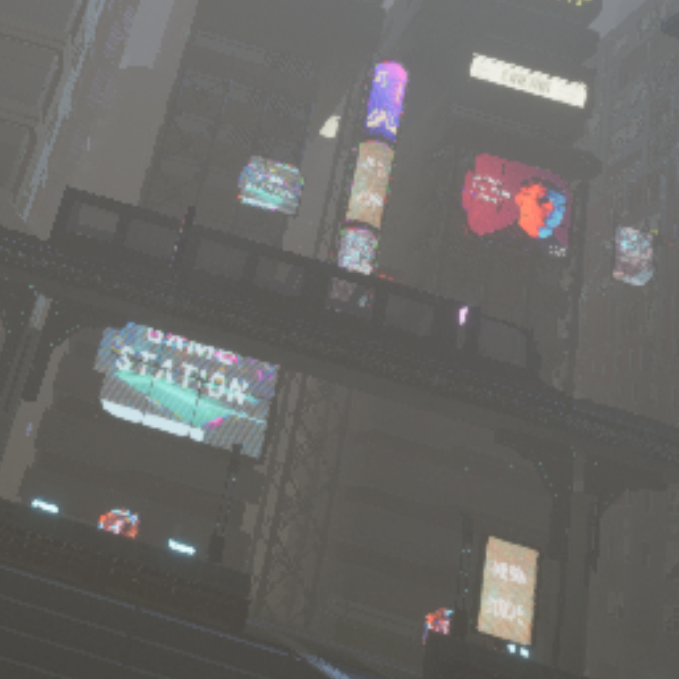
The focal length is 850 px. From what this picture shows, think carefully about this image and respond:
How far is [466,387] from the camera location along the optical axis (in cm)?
4011

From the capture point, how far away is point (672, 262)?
60.4 m

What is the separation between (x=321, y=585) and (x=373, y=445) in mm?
8426

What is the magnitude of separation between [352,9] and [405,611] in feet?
114

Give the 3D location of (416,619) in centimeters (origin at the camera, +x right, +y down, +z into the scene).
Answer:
(312, 1328, 4836)

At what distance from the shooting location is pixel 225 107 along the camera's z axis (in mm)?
50851

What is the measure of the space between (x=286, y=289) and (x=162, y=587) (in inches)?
605

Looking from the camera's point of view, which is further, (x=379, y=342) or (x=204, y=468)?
(x=204, y=468)

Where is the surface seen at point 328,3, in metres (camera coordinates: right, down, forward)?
(-0.54, -21.84, 53.04)

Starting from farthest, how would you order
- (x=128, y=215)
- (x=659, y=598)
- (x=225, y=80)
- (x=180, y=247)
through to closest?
(x=659, y=598) → (x=225, y=80) → (x=128, y=215) → (x=180, y=247)

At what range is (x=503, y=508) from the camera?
5041cm

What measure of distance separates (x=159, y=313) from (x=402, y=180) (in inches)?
1156

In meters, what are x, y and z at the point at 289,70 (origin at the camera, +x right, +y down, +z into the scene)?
(-3.15, -17.38, 52.92)

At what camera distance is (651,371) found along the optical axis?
58.7 m

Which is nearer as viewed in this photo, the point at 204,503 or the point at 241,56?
the point at 204,503

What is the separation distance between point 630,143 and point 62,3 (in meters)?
43.7

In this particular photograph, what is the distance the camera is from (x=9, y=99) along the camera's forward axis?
2006 inches

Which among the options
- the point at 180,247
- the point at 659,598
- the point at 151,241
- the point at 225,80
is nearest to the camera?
the point at 180,247

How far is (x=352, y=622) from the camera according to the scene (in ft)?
155

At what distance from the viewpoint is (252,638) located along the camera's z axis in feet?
116

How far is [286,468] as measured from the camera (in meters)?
47.9

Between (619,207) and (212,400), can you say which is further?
(619,207)

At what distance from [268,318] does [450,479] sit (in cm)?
1693
